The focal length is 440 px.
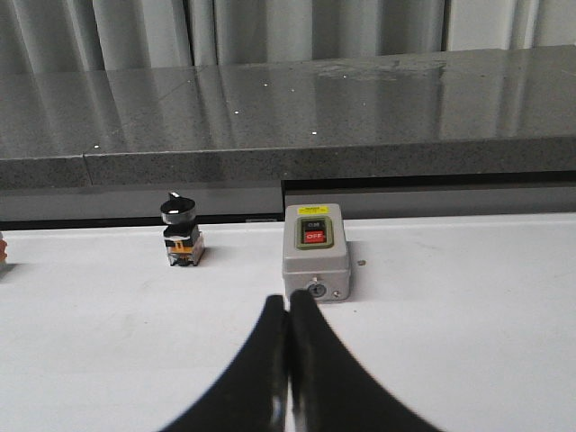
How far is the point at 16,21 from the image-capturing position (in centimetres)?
104.4

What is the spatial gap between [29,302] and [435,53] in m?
0.899

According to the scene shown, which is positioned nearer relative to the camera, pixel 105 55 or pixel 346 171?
pixel 346 171

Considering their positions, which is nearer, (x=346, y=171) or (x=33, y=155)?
(x=346, y=171)

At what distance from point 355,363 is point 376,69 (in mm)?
841

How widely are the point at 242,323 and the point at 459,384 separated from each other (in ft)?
0.556

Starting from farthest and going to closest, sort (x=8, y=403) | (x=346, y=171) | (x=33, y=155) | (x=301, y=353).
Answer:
(x=33, y=155)
(x=346, y=171)
(x=8, y=403)
(x=301, y=353)

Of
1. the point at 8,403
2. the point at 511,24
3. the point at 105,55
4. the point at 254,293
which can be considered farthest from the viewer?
the point at 105,55

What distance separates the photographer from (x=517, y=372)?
0.297 m

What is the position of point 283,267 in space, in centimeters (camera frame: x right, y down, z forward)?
(-0.6, 5.1, 36.9)

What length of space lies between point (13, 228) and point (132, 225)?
0.532ft

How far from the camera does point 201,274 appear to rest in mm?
436

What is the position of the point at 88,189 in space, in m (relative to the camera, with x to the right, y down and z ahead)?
(-0.246, -0.021, 0.537)

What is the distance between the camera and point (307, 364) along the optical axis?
8.0cm

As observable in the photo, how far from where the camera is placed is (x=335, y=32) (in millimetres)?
1075

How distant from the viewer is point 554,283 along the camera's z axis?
1.241ft

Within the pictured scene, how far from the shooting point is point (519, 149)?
446 mm

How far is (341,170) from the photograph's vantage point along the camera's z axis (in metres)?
0.473

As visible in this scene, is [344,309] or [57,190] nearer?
[344,309]

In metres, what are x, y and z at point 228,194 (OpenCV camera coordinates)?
(-0.074, -0.014, 0.512)

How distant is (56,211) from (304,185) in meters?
0.316

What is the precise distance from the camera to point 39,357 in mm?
349

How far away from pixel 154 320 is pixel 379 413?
1.138 feet
